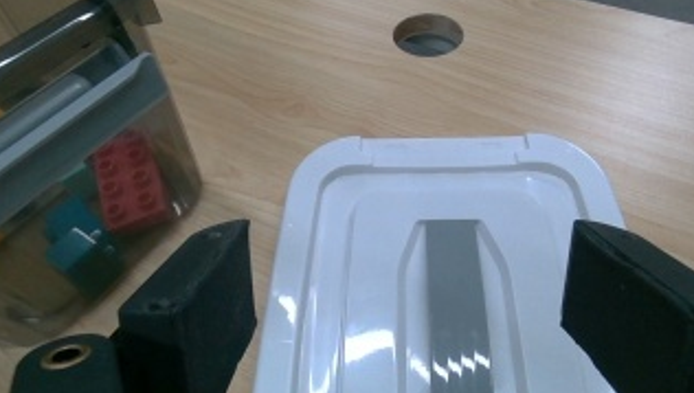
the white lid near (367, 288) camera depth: 0.227 m.
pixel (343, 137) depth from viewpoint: 0.290 m.
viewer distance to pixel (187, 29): 0.371 m.
